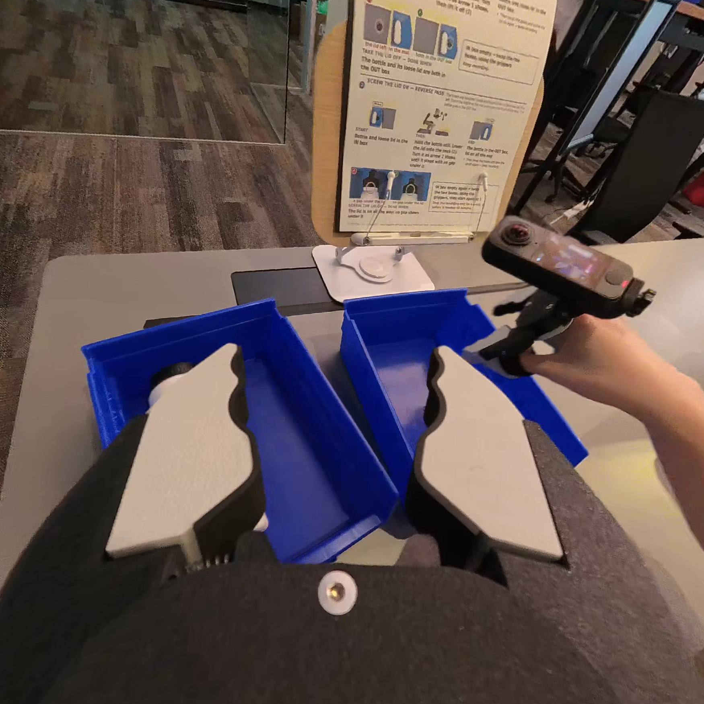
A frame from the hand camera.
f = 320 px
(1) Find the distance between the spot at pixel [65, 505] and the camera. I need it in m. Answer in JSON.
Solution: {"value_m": 0.061}
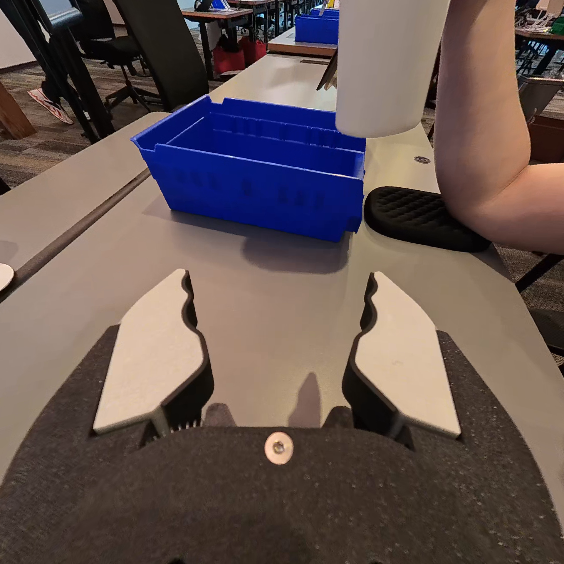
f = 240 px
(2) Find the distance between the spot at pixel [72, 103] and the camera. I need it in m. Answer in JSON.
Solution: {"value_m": 1.424}
